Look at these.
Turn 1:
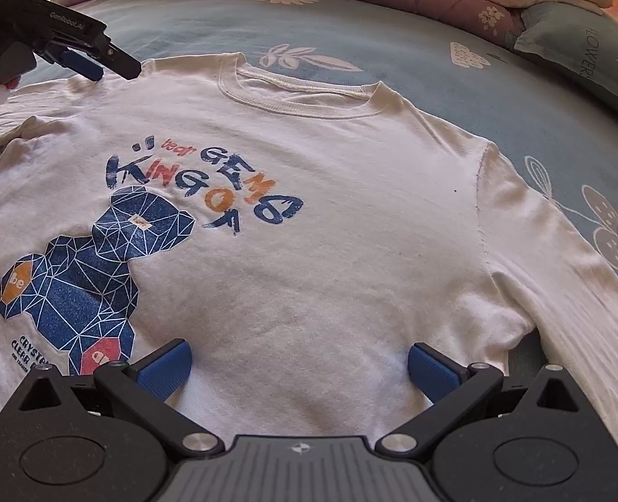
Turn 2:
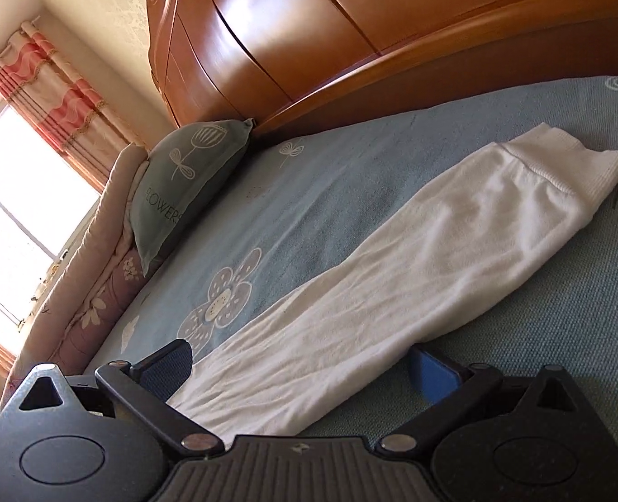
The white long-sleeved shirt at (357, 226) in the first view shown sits 7.3 inches from the camera.
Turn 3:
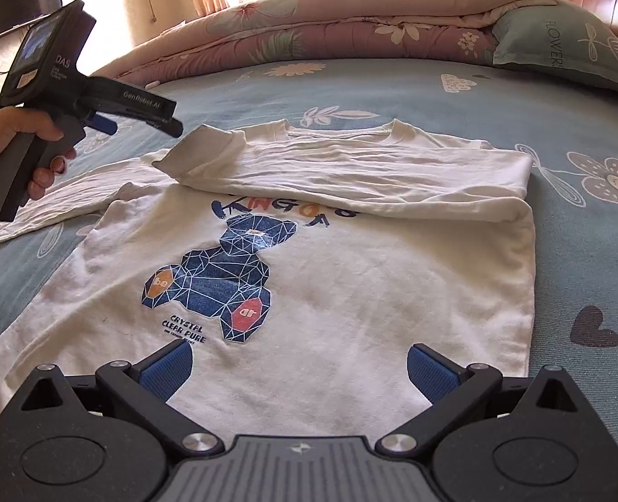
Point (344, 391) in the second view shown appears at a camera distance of 5.8 inches.
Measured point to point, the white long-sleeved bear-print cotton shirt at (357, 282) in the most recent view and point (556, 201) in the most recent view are 8.6 inches apart.
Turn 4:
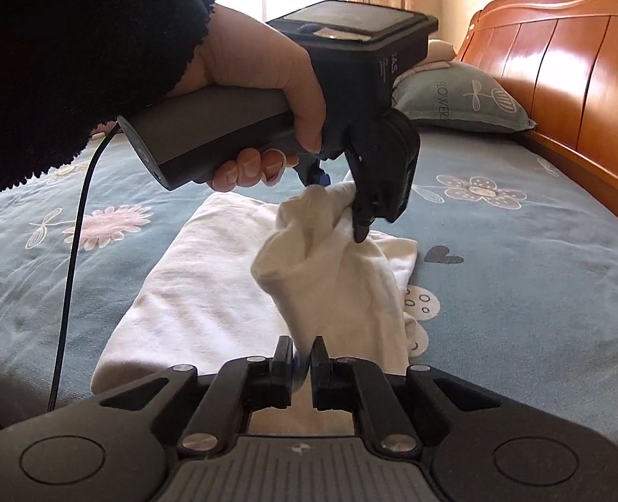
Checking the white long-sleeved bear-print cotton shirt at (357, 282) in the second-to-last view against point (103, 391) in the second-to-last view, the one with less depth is point (103, 391) in the second-to-last view.
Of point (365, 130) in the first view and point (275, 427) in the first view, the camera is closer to point (275, 427) in the first view.
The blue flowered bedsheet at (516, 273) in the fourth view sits 11.7 inches from the camera.
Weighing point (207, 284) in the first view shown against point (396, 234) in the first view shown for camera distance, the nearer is point (207, 284) in the first view shown.
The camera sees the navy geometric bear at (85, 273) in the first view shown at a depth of 6.1 inches.
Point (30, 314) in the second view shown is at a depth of 77.6 inches.
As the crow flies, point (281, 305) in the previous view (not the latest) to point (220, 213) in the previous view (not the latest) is 5.3 inches.
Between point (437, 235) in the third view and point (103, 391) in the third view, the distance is 9.1 inches.
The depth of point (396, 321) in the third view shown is 7.6 inches.
